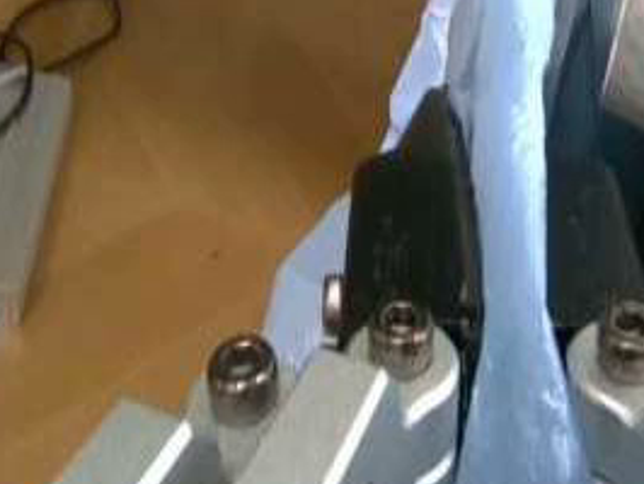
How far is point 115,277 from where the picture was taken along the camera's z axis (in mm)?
932

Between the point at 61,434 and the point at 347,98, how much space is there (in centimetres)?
52.7

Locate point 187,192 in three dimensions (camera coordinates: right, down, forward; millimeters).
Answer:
(-166, -50, 1010)

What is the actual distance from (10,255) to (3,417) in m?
0.127

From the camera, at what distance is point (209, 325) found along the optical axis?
0.926 meters

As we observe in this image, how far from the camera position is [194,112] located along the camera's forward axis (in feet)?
3.515

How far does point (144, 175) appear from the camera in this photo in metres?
1.005

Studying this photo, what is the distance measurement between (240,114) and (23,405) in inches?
15.86

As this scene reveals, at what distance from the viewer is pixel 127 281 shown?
0.933 metres

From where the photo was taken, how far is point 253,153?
106.0 cm

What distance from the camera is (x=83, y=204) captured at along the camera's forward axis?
0.969 m

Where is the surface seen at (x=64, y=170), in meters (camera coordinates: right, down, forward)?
(-0.309, -0.068, 0.985)

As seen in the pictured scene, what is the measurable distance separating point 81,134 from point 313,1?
0.407 m

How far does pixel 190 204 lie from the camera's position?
1.003m

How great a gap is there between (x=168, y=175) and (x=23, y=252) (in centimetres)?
20.0

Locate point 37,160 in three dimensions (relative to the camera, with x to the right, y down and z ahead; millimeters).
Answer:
(-323, -73, 935)

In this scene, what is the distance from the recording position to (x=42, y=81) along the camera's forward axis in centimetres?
98.9
